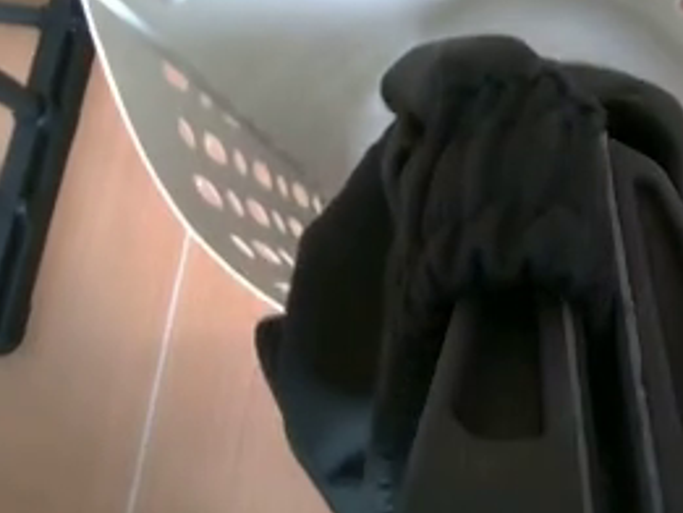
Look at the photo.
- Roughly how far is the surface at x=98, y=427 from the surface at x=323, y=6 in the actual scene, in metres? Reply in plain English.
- The straight-line distance between the surface at x=98, y=427 and the surface at x=323, y=6 is 0.382 metres.
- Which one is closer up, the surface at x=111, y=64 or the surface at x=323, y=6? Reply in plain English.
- The surface at x=111, y=64 and the surface at x=323, y=6 differ in depth, and the closer of them is the surface at x=111, y=64.
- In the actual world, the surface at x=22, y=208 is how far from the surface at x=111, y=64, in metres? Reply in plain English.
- From the surface at x=22, y=208 to the surface at x=111, y=64 it is 0.377 metres.
